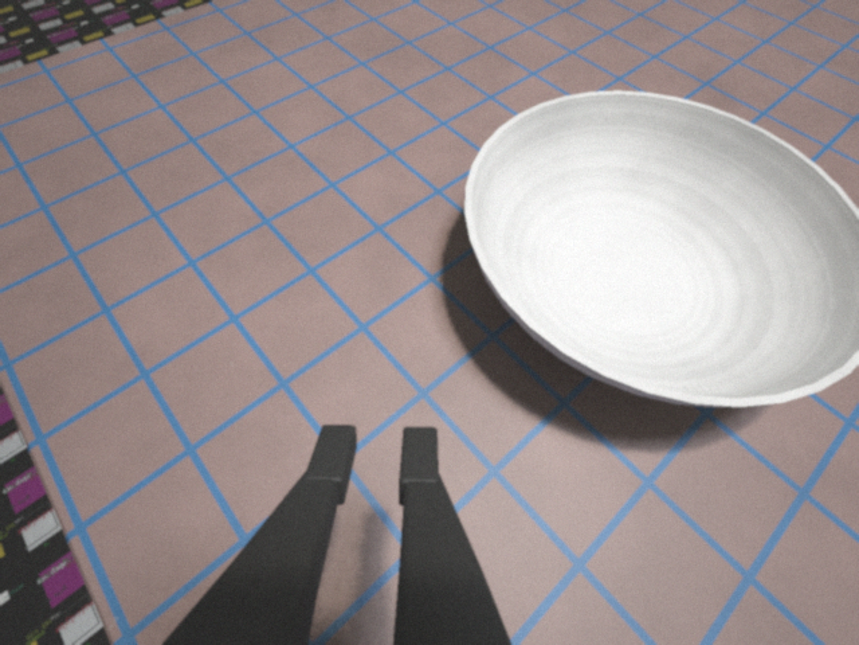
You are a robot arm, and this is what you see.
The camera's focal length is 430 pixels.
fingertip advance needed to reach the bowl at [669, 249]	16 cm
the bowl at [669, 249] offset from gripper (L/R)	Right: 15 cm
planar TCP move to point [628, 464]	Right: 10 cm, down: 7 cm
